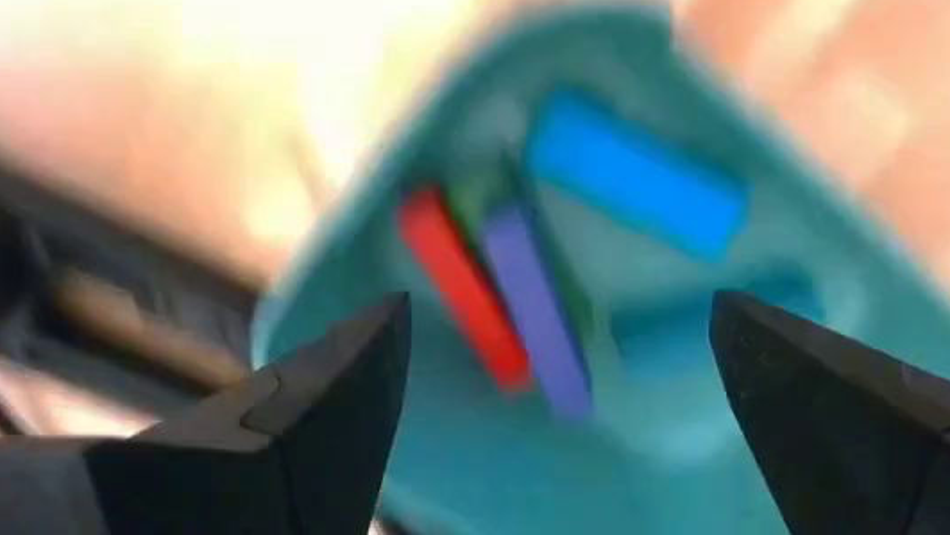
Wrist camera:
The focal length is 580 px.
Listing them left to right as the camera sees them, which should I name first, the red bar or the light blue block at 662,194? the red bar
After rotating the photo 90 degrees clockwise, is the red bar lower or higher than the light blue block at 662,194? higher
